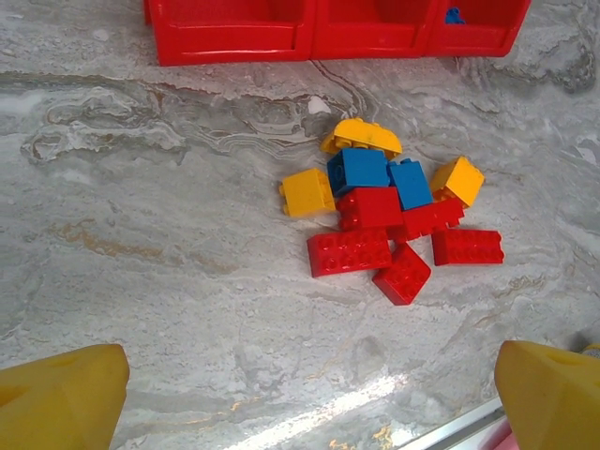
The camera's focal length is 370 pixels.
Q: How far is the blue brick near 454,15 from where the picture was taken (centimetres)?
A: roughly 38.8 centimetres
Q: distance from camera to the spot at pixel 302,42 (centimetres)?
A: roughly 29.2 centimetres
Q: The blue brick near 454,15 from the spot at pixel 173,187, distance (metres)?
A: roughly 0.343 metres
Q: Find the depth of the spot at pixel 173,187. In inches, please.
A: roughly 10.7 inches
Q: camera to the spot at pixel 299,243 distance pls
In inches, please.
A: roughly 11.6 inches
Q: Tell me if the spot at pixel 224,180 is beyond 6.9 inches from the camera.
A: yes
